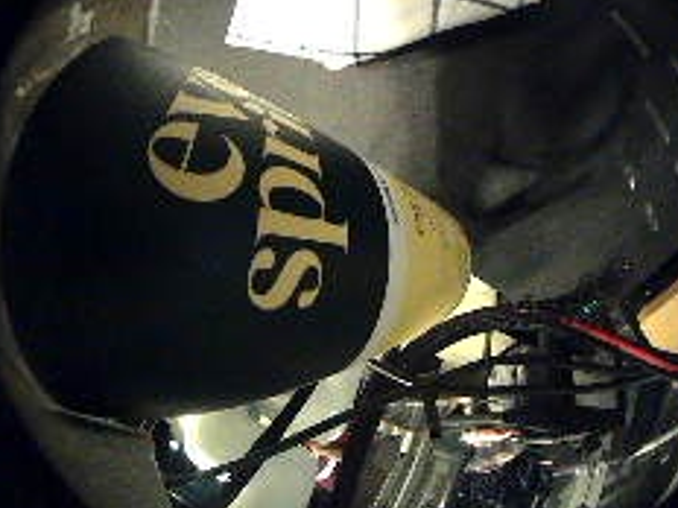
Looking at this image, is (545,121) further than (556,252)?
No

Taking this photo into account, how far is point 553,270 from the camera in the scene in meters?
0.189

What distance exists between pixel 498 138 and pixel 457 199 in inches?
3.01

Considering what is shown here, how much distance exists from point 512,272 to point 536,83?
0.218 meters

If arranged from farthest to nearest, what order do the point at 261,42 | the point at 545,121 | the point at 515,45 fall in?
the point at 261,42 → the point at 545,121 → the point at 515,45

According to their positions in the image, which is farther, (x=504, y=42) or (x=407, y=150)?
(x=407, y=150)

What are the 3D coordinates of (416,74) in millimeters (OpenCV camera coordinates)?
(63, -157, 145)

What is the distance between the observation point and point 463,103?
14.2 centimetres

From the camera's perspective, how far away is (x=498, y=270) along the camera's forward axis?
0.233 meters

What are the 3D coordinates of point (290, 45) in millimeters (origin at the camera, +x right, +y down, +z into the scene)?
(-55, -192, 150)

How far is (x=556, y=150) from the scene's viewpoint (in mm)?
119

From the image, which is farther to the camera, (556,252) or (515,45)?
(556,252)

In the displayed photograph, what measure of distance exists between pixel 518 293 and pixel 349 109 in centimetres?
31.9

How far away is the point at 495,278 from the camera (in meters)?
0.243

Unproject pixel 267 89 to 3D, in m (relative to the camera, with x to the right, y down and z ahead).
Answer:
(-0.098, -0.200, 0.224)

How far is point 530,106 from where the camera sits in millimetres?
111

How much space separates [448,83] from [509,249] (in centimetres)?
19.3

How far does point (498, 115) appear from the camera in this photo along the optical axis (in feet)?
0.432

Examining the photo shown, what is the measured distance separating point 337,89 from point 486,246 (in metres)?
0.244

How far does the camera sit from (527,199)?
16.3 centimetres

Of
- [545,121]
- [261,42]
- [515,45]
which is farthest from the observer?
[261,42]

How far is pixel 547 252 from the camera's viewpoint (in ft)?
0.596
